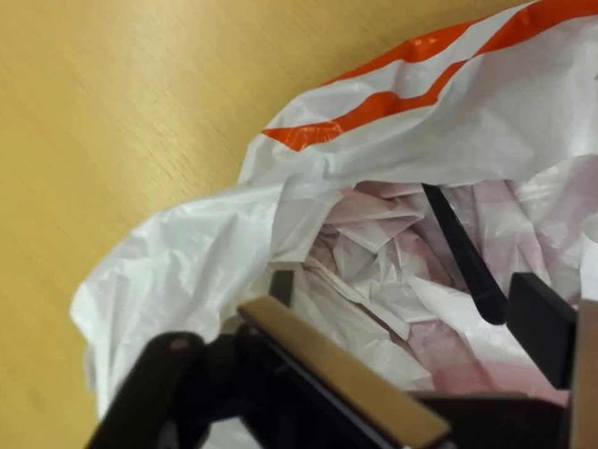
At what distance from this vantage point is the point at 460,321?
0.879 ft

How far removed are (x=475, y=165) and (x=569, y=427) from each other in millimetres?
170

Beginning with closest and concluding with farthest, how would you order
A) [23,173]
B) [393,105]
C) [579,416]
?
[579,416] < [393,105] < [23,173]

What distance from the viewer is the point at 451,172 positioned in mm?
234

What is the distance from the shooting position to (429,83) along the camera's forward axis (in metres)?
0.243

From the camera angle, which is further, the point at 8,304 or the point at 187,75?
the point at 8,304

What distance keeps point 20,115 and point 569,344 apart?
0.496 meters

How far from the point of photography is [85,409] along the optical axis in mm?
507

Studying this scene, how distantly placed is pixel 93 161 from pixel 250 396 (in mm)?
374

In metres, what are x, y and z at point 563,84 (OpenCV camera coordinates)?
(0.125, -0.066, 0.211)

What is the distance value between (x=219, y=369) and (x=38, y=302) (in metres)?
0.475

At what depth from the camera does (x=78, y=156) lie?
1.425 ft

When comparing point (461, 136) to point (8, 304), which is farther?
point (8, 304)

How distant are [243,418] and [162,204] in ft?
1.035

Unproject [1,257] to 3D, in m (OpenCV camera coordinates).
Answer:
(-0.323, 0.036, 0.511)

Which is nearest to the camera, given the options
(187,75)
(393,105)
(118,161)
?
(393,105)

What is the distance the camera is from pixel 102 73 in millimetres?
401

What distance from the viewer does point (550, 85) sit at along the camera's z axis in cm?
21.2

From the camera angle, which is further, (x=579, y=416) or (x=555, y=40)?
(x=555, y=40)

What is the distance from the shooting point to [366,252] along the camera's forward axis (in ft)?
0.977

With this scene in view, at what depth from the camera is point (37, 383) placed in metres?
0.531

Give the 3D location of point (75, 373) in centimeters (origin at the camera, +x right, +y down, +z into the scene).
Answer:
(-24.0, 16.1, 50.2)

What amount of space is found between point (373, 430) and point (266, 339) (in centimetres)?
4.1
